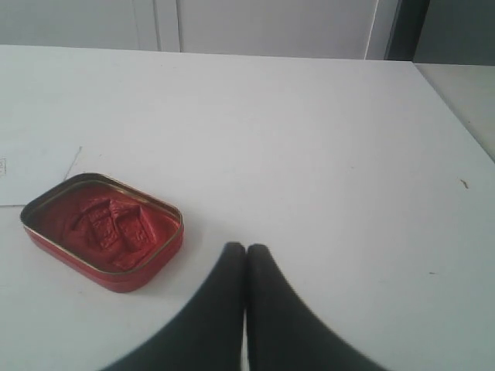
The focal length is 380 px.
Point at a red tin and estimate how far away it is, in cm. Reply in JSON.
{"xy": [112, 232], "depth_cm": 33.1}
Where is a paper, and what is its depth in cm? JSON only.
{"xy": [33, 168], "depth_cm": 42.3}
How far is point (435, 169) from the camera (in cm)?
42.2
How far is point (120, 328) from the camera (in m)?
0.27
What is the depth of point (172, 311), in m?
0.28
